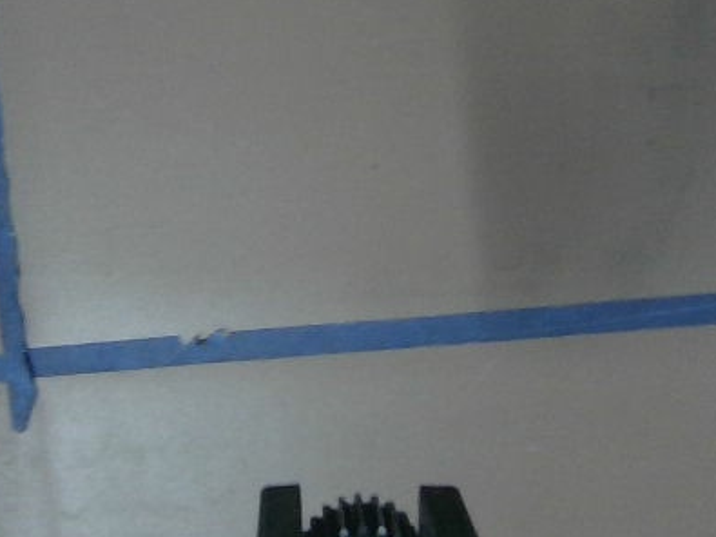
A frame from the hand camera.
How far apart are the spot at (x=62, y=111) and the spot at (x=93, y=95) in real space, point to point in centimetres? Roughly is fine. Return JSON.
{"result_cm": 1}
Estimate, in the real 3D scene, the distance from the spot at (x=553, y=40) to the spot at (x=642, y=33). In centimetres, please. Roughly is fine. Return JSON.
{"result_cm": 3}
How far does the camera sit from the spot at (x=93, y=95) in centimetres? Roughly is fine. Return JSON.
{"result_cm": 26}
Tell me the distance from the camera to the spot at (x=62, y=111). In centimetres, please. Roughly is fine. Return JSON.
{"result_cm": 26}
